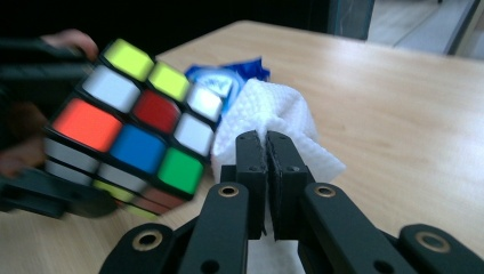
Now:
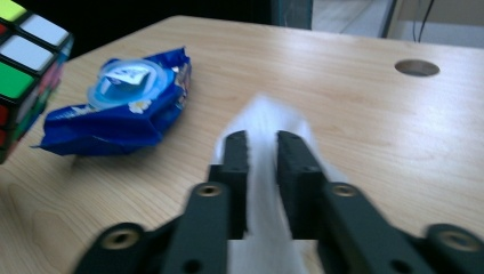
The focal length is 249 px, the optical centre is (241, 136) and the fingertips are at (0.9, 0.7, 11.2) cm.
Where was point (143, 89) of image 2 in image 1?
[228, 100]
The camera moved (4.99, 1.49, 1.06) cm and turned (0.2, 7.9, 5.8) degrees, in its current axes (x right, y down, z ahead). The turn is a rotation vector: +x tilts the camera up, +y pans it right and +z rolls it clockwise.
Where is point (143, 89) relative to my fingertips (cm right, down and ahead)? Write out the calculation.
In image 1: (228, 100)
Lens distortion: small
Without the rotation = (228, 100) rotated by (-0.2, -7.9, -5.8) degrees = (190, 104)
Disparity in x = 190 - 143 = 47 px
Pixels from centre = 190 - 241 = -51 px
Depth = (focal length * move right - pixels from centre * move ahead) / disparity = (249 * 4.99 - (-51) * 1.06) / 47 = (1242.51 - (-54.06)) / 47 = 1296.57 / 47 = 27.6 cm
Right of the camera = (x - centre x) * depth / focal length = (143 - 241) * 27.6 / 249 = -10.9 cm
Down from the camera = (y - centre y) * depth / focal length = (89 - 136) * 27.6 / 249 = -5.2 cm
From the fingertips = (right, down, depth) - fingertips = (-10.9, -5.2, 27.6) - (0.9, 0.7, 11.2) = (-11.8, -5.9, 16.4) cm
Between the fingers? no
